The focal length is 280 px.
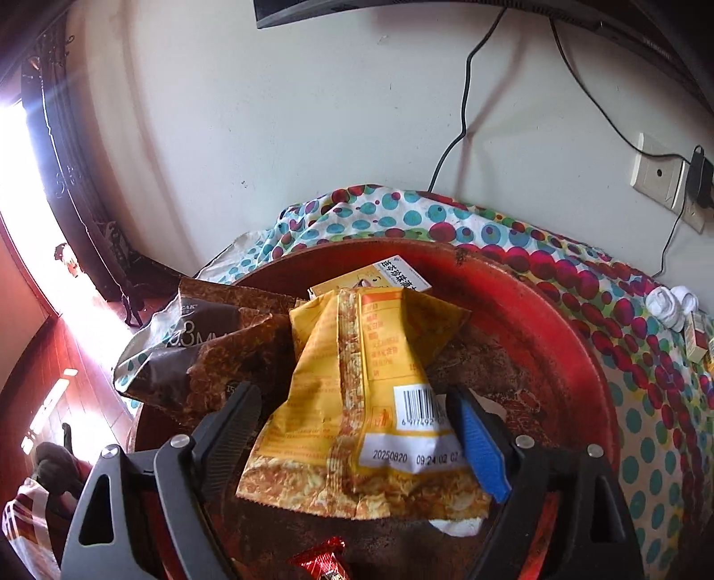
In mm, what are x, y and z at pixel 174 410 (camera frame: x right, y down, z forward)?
(-110, 63, 135)

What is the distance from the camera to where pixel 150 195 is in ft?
2.88

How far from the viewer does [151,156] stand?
2.244ft

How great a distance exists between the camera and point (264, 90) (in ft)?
1.23

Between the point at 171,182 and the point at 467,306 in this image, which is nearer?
the point at 467,306

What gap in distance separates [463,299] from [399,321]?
0.459ft

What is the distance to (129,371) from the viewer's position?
0.39 meters

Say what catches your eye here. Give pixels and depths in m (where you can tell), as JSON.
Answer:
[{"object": "round red tray", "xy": [576, 339], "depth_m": 0.150}, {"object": "dark brown foil snack bag", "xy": [210, 353], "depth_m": 0.138}, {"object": "yellow crinkled snack packet", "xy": [366, 402], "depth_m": 0.111}, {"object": "small yellow carton", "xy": [397, 274], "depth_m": 0.224}, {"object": "red foil sweet", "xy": [324, 560]}]

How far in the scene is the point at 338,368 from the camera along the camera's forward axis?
0.412 feet

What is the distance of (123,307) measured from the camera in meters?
1.29

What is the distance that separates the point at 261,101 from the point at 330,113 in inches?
6.37

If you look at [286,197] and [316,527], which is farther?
[286,197]

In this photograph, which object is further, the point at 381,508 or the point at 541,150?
the point at 541,150

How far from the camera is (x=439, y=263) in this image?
239 mm

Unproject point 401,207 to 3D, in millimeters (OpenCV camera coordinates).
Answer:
(67, -136, 350)

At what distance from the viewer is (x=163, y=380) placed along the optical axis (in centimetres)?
13.2

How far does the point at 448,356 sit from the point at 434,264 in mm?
88

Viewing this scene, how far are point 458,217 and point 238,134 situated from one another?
0.50m
